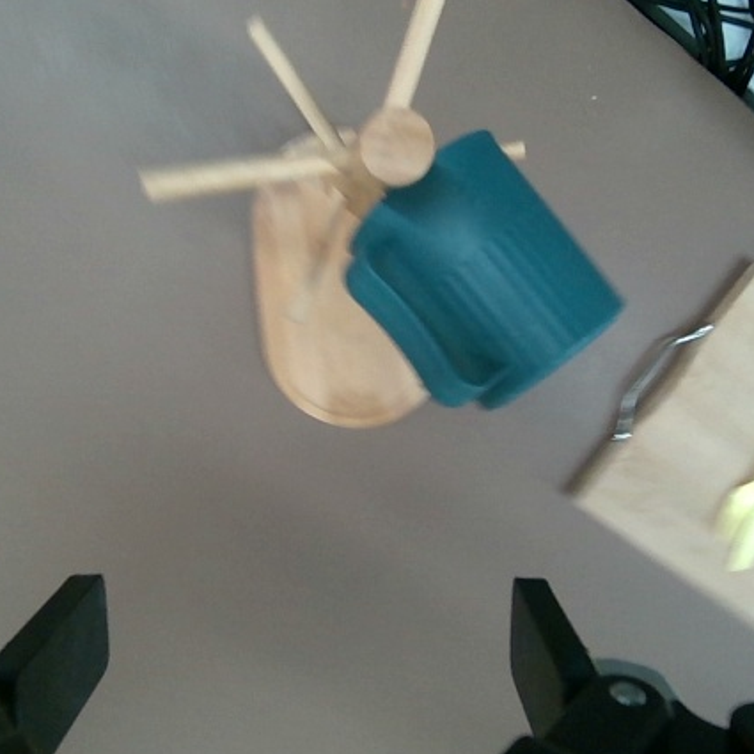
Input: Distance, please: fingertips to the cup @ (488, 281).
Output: 13.0 cm
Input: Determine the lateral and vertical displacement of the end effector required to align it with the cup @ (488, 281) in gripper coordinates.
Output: right 5.8 cm, up 8.2 cm
